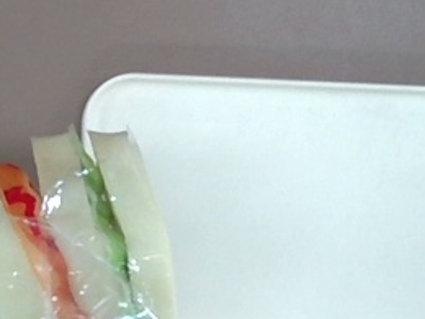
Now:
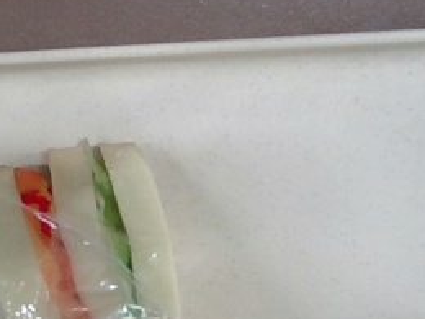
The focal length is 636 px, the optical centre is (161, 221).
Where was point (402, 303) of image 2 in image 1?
[326, 207]
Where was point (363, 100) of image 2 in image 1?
[315, 109]
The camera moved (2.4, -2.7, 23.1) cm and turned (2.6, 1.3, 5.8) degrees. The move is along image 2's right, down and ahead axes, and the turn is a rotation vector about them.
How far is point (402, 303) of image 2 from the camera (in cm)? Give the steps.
Match in image 1: (326, 207)
Lens distortion: small
Without the rotation = (326, 207) rotated by (-2.6, -1.3, -5.8) degrees = (310, 220)
Disparity in x = 310 − 402 = -92 px
Pixels from centre = 310 − 161 = 149 px
Depth = (focal length × move right − pixels from centre × move ahead) ÷ disparity = (636 × 2.4 − 149 × 23.1) ÷ (-92) = (1526.4 − 3441.9) ÷ (-92) = -1915.5 ÷ (-92) = 20.8 cm
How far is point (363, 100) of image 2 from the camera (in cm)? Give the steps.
Match in image 1: (315, 109)
Lens distortion: small
Without the rotation = (315, 109) rotated by (-2.6, -1.3, -5.8) degrees = (288, 125)
Disparity in x = 288 − 363 = -75 px
Pixels from centre = 288 − 161 = 127 px
Depth = (focal length × move right − pixels from centre × move ahead) ÷ disparity = (636 × 2.4 − 127 × 23.1) ÷ (-75) = (1526.4 − 2933.7) ÷ (-75) = -1407.3 ÷ (-75) = 18.8 cm
